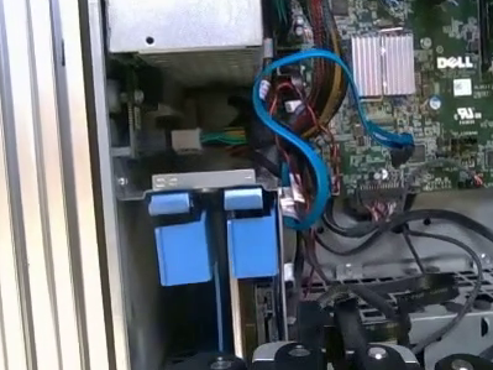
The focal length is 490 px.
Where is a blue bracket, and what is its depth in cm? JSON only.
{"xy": [252, 233], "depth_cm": 21.0}
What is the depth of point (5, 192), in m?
0.351
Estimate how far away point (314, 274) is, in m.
0.361
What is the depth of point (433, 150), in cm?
35.4
